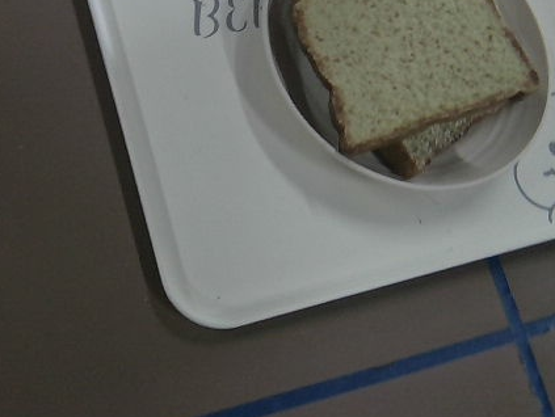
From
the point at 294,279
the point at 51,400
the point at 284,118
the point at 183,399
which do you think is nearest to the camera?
the point at 51,400

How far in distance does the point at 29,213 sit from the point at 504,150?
29.1cm

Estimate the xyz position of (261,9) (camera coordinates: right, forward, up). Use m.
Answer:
(-0.010, 0.367, 0.120)

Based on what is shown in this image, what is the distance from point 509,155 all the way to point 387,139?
9.4 cm

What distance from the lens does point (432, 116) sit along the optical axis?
1.165 feet

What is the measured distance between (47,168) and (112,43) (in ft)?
0.281

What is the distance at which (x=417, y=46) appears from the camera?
0.359 meters

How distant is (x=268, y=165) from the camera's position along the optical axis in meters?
0.372

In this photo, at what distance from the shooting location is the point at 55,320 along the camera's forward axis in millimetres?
316

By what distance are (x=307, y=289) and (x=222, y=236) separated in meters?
0.058

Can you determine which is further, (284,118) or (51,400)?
(284,118)

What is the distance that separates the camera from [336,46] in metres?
0.357

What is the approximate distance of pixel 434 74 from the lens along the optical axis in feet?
1.174

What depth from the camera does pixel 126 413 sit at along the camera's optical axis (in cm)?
31.8

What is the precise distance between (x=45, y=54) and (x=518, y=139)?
11.71 inches

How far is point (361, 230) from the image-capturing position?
378 millimetres

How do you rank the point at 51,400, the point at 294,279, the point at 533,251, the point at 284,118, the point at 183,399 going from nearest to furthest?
the point at 51,400
the point at 183,399
the point at 294,279
the point at 284,118
the point at 533,251

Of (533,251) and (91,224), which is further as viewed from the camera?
(533,251)

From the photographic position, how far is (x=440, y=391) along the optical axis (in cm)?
37.5

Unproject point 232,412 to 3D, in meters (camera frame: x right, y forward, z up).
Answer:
(-0.024, 0.333, -0.111)

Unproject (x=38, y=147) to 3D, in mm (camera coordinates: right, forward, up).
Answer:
(-134, 332, 34)

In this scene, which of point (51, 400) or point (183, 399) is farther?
point (183, 399)

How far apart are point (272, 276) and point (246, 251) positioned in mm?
21
